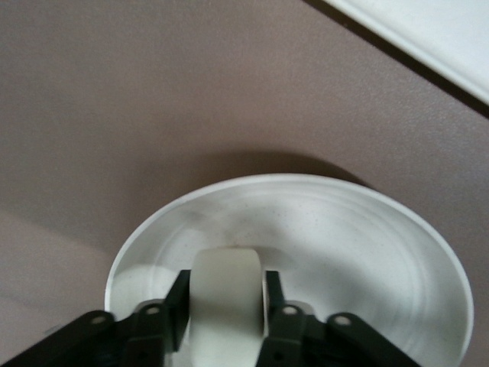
Input: Tell me the sideways distance I'd have to cover to line up with the plate at x=348, y=250. Use centimetres.
Output: 6.3 cm right, approximately.
Input: How far from the camera would you say the plate at x=348, y=250 is? Use centimetres.
Output: Estimated at 15.3 cm.
Input: Give the up/down error between the gripper's forward axis and the plate at x=348, y=250, measured in the wrist camera view. Use centimetres.
Output: It's 3.0 cm up.
